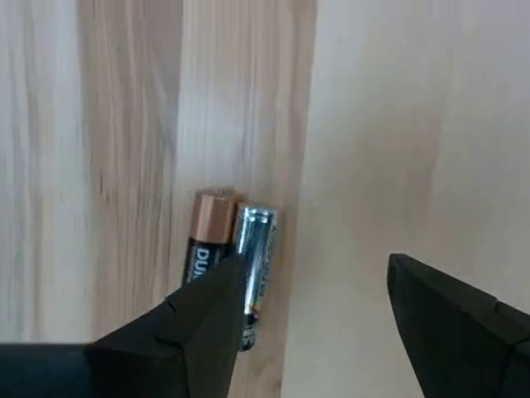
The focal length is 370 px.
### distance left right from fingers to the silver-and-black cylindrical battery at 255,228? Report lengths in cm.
1.8 cm to the left

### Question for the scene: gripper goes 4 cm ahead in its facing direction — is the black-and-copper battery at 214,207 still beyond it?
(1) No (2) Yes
1

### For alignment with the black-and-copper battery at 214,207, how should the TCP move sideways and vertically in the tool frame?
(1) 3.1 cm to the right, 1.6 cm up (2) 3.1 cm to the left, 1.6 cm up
2

